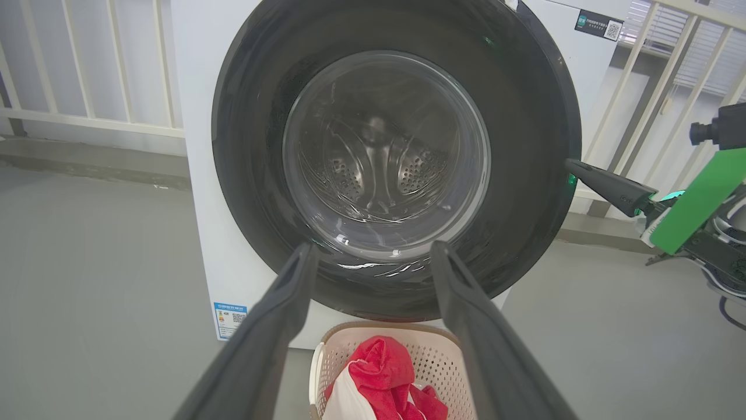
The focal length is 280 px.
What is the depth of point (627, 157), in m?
1.441
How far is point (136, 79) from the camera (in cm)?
122.6
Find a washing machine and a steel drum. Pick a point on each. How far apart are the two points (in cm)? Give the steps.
Washing machine: at (228, 280), depth ≈ 54.9 cm
Steel drum: at (379, 170), depth ≈ 49.0 cm
Gap in the image plane ≈ 35.7 cm
Depth gap = 54.9 - 49.0 = 5.9 cm
Total distance = √(gap in the image plane² + depth gap²) = √(35.7² + 5.9²) = 36.2 cm
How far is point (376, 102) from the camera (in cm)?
42.9
